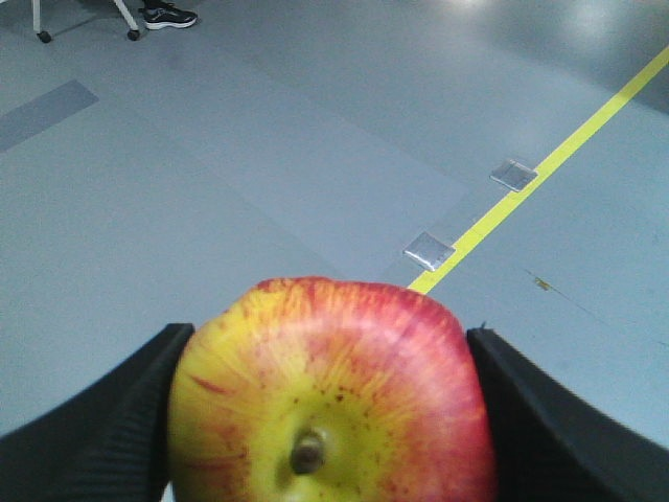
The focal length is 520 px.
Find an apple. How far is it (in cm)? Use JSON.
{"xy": [326, 389], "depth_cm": 9.9}
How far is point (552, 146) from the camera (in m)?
1.799
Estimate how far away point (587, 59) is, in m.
2.107
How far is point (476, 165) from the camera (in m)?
1.772
